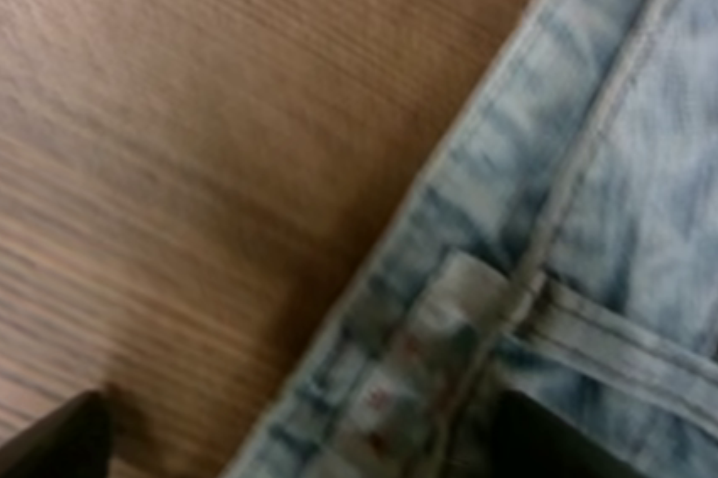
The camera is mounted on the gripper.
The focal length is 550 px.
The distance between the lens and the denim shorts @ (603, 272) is 10.0 centimetres.
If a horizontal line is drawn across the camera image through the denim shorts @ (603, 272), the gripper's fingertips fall below it.
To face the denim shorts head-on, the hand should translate 5.5 centimetres to the right and 2.0 centimetres up.
